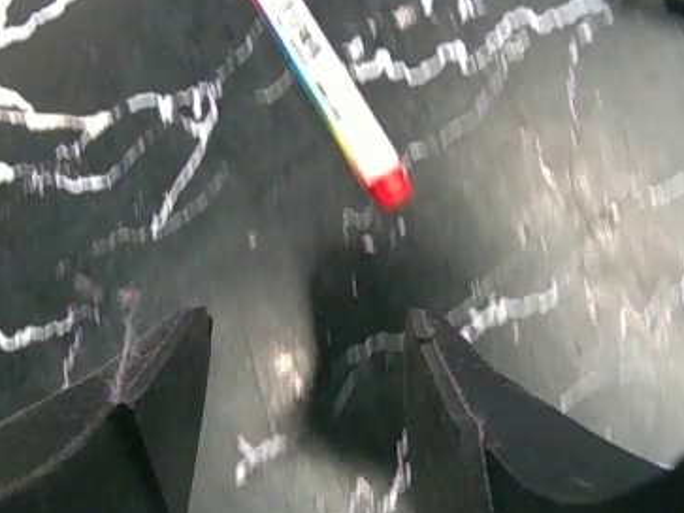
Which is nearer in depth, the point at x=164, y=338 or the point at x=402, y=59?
the point at x=164, y=338
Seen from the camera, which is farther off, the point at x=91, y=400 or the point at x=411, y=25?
the point at x=411, y=25
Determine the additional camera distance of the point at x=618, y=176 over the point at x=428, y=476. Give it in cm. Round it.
8 centimeters
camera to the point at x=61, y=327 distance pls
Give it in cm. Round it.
22 centimeters
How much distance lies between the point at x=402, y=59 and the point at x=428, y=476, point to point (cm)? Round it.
12 centimeters
